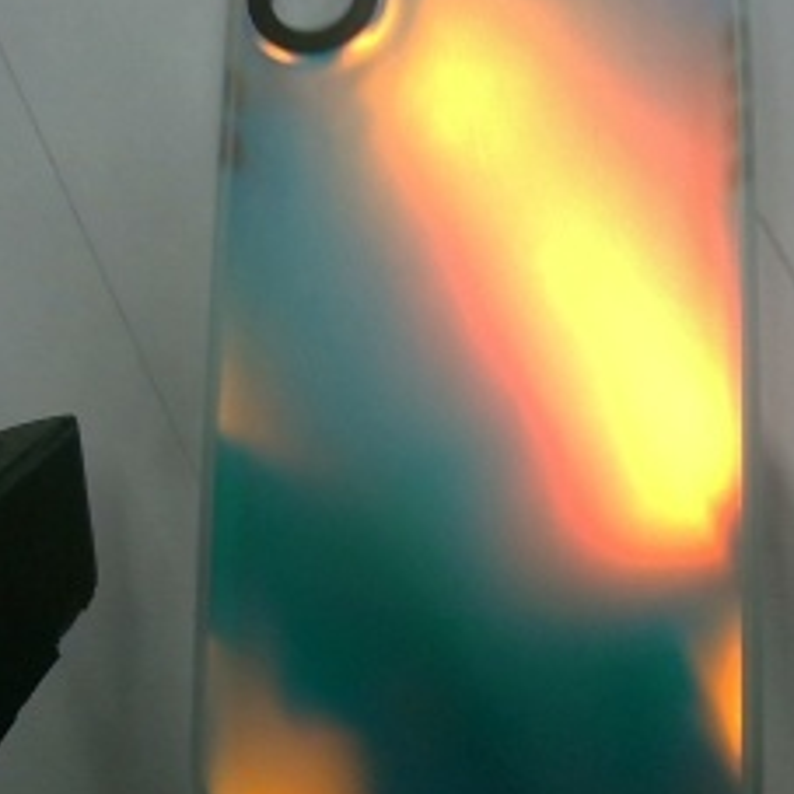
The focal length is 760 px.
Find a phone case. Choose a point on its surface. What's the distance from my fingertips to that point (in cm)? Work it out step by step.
Where the fingertips would meet: at (449, 463), depth ≈ 11.2 cm
Phone case: at (477, 652), depth ≈ 9.1 cm
Forward = object depth − fingertip depth = 9.1 − 11.2 = -2.1 cm
Right of the fingertips ≈ 0.2 cm
Down from the fingertips ≈ 2.1 cm
Total distance = √(forward² + right² + down²) = √((-2.1)² + 0.2² + 2.1²) = 3.0 cm
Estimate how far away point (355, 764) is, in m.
0.091
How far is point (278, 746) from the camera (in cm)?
9.6
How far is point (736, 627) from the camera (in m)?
0.102
